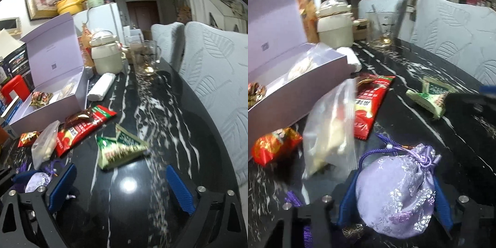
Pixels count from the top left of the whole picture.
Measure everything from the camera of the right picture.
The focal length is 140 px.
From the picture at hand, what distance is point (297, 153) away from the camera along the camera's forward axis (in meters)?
0.148

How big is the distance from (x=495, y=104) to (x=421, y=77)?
193mm

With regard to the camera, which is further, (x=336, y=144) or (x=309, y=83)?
(x=309, y=83)

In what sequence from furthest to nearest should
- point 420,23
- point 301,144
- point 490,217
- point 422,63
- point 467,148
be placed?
point 420,23 → point 422,63 → point 301,144 → point 467,148 → point 490,217

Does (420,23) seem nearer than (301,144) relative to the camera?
No

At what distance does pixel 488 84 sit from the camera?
0.825ft

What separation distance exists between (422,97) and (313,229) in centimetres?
17.0

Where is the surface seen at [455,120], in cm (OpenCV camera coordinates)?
(10.9, -0.6, 16.3)

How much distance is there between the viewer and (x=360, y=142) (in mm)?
152

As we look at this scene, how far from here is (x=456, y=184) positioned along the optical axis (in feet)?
0.355

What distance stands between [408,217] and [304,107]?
0.179 m

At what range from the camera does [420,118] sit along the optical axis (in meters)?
0.169

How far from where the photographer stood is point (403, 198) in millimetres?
80

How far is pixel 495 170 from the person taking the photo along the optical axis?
0.108 m

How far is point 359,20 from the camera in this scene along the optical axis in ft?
1.404

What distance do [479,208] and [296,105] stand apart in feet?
0.703

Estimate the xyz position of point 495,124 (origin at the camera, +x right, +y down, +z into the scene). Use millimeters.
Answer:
(70, -1, 58)

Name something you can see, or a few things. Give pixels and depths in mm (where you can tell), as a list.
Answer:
- black marble-veined worktop [463, 144]: 138 mm
- red foil snack packet [276, 144]: 120 mm
- open lilac gift box [286, 108]: 161 mm
- long red sachet [369, 108]: 174 mm
- gold-wrapped sweet [249, 94]
